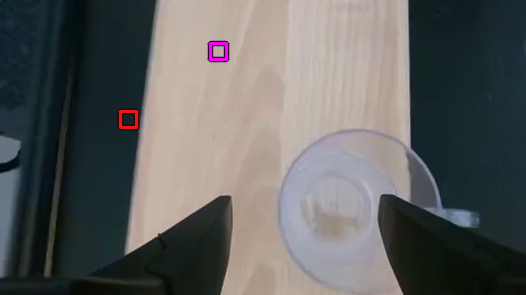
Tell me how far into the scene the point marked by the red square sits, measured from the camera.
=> 0.294 metres
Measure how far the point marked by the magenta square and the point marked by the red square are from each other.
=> 0.105 metres
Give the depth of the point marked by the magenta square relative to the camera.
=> 0.259 metres
